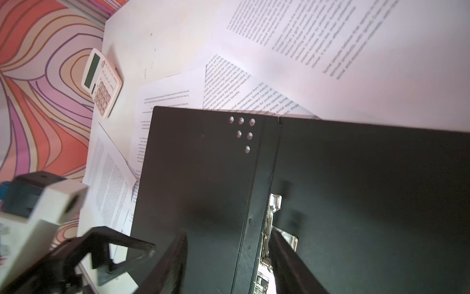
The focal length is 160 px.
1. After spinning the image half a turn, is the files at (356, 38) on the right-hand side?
No
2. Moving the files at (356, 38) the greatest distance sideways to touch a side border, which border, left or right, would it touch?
Left
